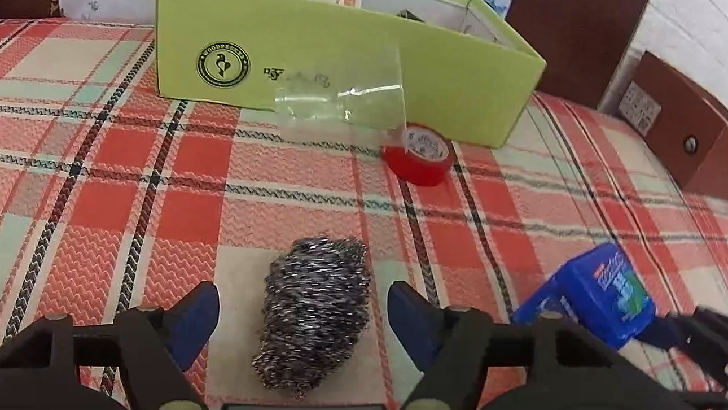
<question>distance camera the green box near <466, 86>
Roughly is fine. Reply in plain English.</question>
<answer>Roughly 28 centimetres.</answer>
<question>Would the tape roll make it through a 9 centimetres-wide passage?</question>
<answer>Yes</answer>
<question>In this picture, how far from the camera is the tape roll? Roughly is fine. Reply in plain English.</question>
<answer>Roughly 27 centimetres.</answer>
